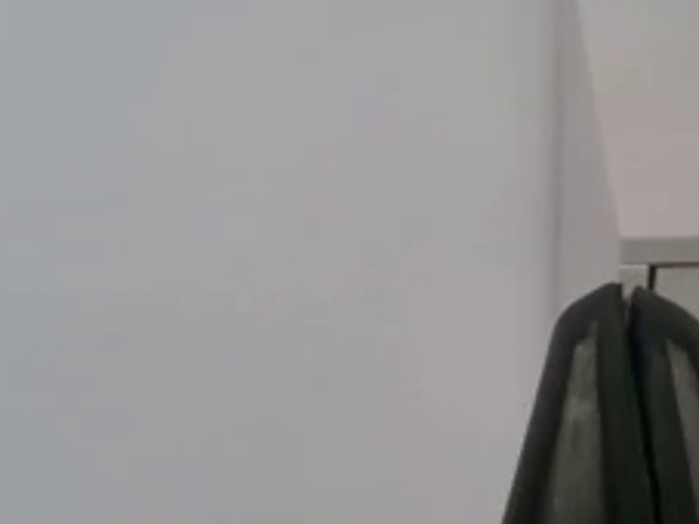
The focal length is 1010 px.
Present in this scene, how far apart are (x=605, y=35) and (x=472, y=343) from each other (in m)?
0.281

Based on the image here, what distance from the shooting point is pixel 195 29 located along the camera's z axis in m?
0.507

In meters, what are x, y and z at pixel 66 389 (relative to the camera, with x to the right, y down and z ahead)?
(-0.166, 0.079, 0.645)

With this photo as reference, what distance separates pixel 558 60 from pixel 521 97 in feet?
0.087

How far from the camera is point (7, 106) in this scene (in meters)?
0.541

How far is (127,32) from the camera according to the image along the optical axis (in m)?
0.511

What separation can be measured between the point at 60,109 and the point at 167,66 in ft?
0.199

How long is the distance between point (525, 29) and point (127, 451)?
14.64 inches

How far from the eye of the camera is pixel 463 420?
627mm

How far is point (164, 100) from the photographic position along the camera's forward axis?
0.529 metres

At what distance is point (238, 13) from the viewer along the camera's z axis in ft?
1.640

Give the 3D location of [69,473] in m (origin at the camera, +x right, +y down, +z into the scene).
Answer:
(-0.177, 0.138, 0.687)

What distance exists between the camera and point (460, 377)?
0.607m

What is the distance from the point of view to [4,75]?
531 mm

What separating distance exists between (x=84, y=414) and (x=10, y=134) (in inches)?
7.47

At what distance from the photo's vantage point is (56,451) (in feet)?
2.220

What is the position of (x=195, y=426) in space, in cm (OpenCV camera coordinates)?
(-9.3, 10.4, 65.3)
